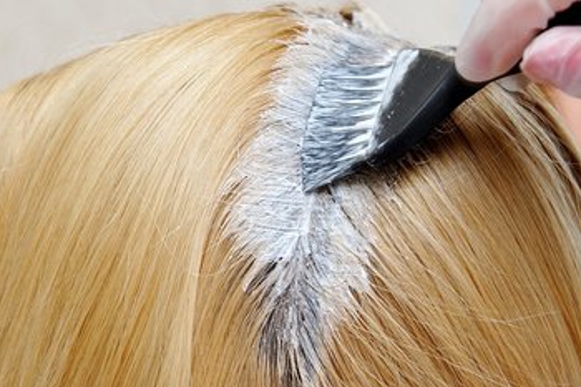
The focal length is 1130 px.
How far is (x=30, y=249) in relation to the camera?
0.62m

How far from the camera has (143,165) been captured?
0.59m

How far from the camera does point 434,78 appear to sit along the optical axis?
573 mm

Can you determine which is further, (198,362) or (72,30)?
(72,30)

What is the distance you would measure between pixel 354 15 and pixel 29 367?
0.94 ft

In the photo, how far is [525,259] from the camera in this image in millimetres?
600

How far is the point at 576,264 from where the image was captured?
624 mm

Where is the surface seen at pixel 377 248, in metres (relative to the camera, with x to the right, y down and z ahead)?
(0.04, 0.03, 0.57)

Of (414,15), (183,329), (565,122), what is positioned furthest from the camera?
(414,15)

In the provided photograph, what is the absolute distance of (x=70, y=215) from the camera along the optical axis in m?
0.61

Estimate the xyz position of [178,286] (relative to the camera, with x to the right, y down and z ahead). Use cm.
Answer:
(-6, 5, 56)

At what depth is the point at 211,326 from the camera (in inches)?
22.2

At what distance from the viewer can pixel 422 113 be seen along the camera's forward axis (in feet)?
1.84

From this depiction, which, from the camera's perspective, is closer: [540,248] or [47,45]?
[540,248]

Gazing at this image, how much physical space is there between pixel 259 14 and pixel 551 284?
229 millimetres

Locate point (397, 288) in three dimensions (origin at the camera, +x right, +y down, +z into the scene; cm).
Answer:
(5, 5, 57)

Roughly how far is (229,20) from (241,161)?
0.11 meters

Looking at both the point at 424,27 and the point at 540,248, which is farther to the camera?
the point at 424,27

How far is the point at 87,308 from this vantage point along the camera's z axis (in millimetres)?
590

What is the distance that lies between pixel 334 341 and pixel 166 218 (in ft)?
0.34

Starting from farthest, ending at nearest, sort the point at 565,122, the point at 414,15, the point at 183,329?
the point at 414,15 > the point at 565,122 > the point at 183,329

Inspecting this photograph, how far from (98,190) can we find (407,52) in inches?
7.2

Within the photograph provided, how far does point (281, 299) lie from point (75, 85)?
7.0 inches
